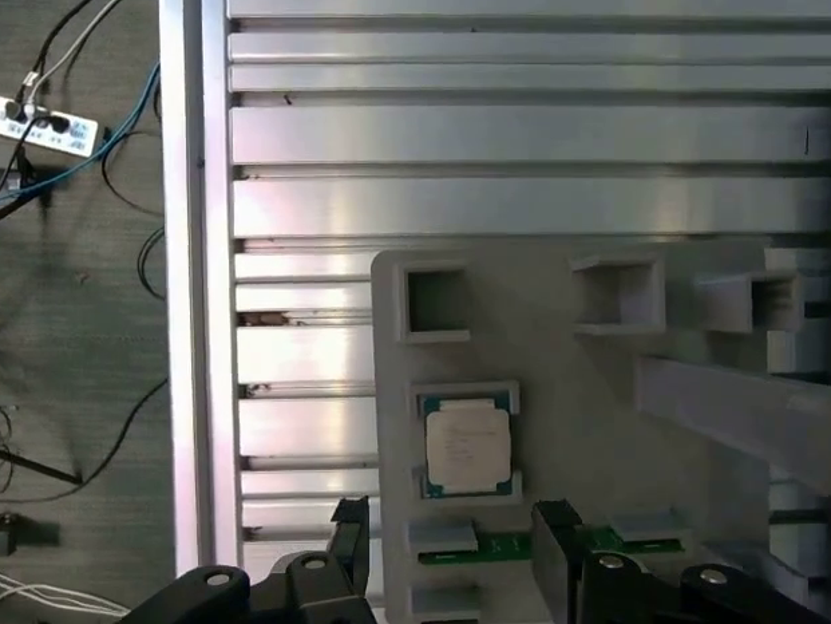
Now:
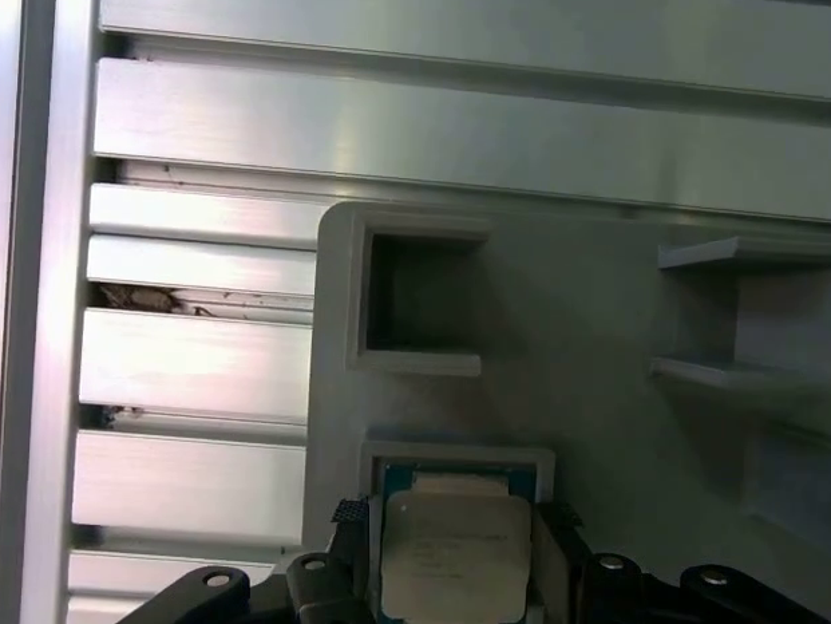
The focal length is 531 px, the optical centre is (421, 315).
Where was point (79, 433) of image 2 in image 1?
[240, 402]
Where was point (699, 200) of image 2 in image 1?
[592, 227]
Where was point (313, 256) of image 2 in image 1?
[369, 283]
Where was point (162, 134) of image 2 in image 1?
[273, 221]
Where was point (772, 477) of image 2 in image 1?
[646, 385]
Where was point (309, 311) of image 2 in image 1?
[370, 316]
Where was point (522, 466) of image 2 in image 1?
[501, 392]
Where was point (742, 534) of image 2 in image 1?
[637, 423]
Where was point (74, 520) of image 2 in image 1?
[241, 453]
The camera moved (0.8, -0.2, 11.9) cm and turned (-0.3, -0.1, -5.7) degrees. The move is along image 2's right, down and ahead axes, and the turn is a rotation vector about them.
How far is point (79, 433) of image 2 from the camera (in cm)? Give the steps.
In image 1: (240, 402)
Lens distortion: small
With the camera's turn undone = (240, 402) rotated by (0.3, 0.1, 5.7) degrees = (234, 381)
Parallax in x = 234 - 79 = 155 px
Pixels from centre = 234 - 421 = -187 px
Depth = (focal length · move right - pixels from centre · move ahead) / parallax = (531 · 0.8 - (-187) · 11.9) / 155 = (424.8 - (-2225.3)) / 155 = 2650.1 / 155 = 17.1 cm
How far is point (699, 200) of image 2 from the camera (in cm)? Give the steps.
In image 1: (592, 227)
Lens distortion: small
With the camera's turn undone = (592, 227) rotated by (0.3, 0.1, 5.7) degrees = (601, 242)
Parallax in x = 601 - 699 = -98 px
Pixels from centre = 601 - 421 = 180 px
Depth = (focal length · move right - pixels from centre · move ahead) / parallax = (531 · 0.8 - 180 · 11.9) / (-98) = (424.8 - 2142) / (-98) = -1717.2 / (-98) = 17.5 cm
